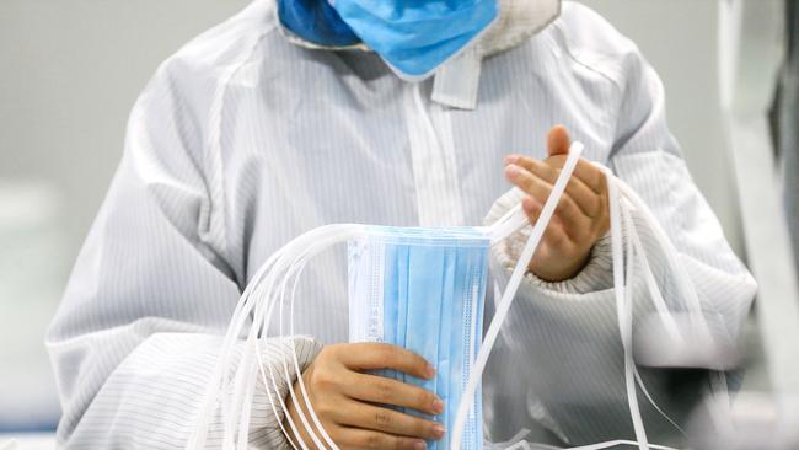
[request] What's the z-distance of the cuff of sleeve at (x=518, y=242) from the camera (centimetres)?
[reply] About 103 centimetres.
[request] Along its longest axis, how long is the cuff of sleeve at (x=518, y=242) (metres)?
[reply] About 0.11 metres.
